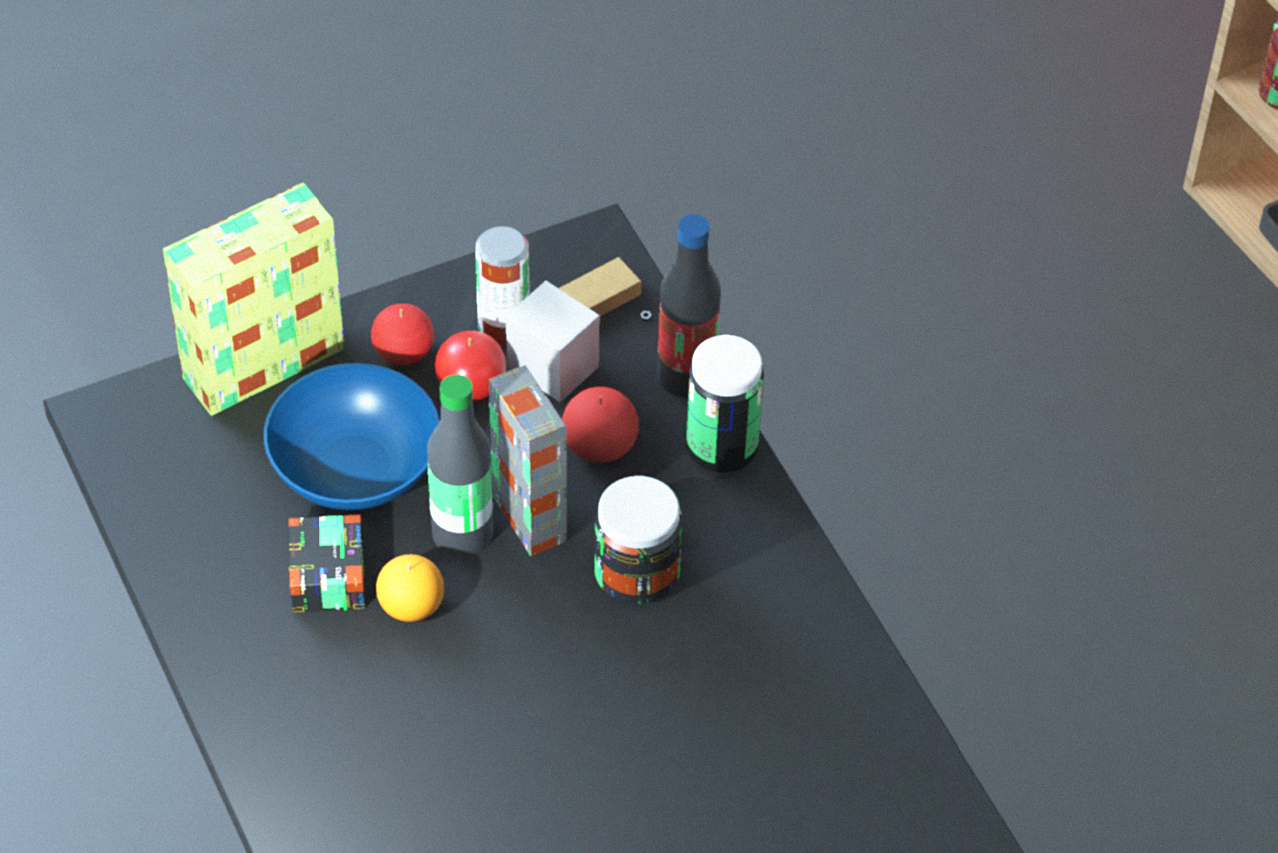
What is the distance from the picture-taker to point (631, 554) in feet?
9.945

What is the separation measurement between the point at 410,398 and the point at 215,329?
0.209 metres

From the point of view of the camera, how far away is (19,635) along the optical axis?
4.024m

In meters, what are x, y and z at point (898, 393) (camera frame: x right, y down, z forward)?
(0.349, -0.045, 4.289)

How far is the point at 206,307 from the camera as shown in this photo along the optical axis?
3.109 metres

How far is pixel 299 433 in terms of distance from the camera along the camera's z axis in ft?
10.499

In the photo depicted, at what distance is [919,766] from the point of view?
2.994 meters

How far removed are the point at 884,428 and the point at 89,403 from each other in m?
1.343

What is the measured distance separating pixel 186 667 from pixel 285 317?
0.378m

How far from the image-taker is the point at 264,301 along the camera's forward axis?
124.26 inches

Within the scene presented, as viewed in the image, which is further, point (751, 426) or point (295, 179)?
point (295, 179)

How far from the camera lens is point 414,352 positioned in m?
3.244

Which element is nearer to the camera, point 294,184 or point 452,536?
point 452,536

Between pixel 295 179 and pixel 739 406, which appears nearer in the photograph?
pixel 739 406

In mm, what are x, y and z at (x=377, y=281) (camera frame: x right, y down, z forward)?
(-360, -200, 4393)

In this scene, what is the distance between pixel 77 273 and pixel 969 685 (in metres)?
1.361

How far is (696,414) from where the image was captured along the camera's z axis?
123.65 inches

